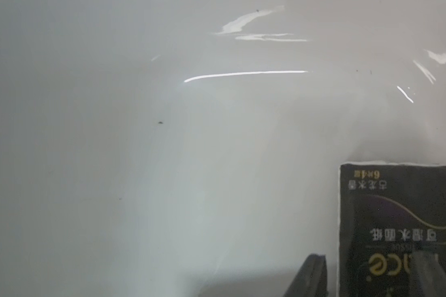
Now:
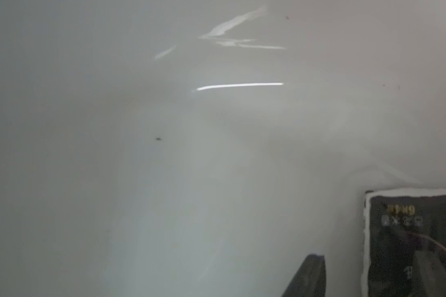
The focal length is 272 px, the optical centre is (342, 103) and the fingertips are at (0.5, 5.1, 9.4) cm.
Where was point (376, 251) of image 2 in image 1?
[344, 212]
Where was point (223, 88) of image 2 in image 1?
[221, 76]
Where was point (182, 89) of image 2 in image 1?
[186, 79]
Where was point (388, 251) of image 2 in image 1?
[354, 212]
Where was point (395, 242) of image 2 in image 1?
[361, 203]
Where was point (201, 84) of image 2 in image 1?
[203, 73]
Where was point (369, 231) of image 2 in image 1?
[340, 196]
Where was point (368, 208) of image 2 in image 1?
[339, 176]
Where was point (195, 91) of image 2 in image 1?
[197, 80]
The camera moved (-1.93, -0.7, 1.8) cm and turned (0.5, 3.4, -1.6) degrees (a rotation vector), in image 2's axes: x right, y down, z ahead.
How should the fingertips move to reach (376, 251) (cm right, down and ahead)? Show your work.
Same point in image 1: (344, 212)
Lens distortion: small
Without the rotation = (344, 212) rotated by (-0.5, -3.4, 1.6) degrees = (325, 215)
Parallax in x = 325 - 376 = -51 px
Pixels from centre = 325 - 342 = -17 px
Depth = (focal length · move right - pixels from centre · move ahead) / parallax = (272 · (-1.93) - (-17) · 1.8) / (-51) = (-524.96 - (-30.6)) / (-51) = -494.36 / (-51) = 9.7 cm
Right of the camera ≈ 1.2 cm
Down from the camera ≈ 4.9 cm
Offset = (right, down, depth) - fingertips = (1.2, 4.9, 9.7) - (0.5, 5.1, 9.4) = (0.7, -0.2, 0.3) cm
Would the fingertips close on that exact spot? yes
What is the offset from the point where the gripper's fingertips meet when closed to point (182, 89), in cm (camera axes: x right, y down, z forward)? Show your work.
Same point in image 1: (186, 79)
Lens distortion: small, but non-square pixels can throw off triangulation
Estimated depth ≈ 11.1 cm
Right of the camera = (x - centre x) · depth / focal length = (182 - 342) · 11.1 / 272 = -6.5 cm
Down from the camera = (y - centre y) · depth / focal length = (89 - 103) · 11.1 / 272 = -0.6 cm
Offset = (right, down, depth) - fingertips = (-6.5, -0.6, 11.1) - (0.5, 5.1, 9.4) = (-7.0, -5.7, 1.7) cm
Would the fingertips close on that exact spot? no
